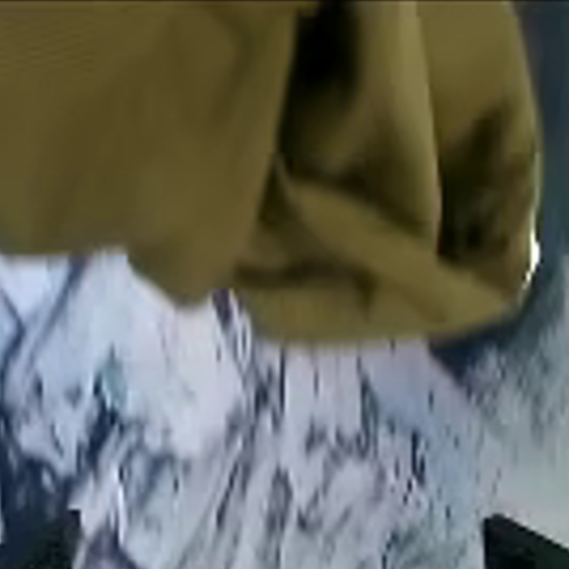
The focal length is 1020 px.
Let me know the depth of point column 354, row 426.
About 41.8 cm from the camera.
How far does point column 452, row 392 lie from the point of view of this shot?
It's 47.1 cm away.
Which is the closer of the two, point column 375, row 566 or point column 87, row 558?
point column 87, row 558
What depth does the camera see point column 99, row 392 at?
About 31.7 cm.
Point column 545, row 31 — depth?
Estimated at 49.1 cm.
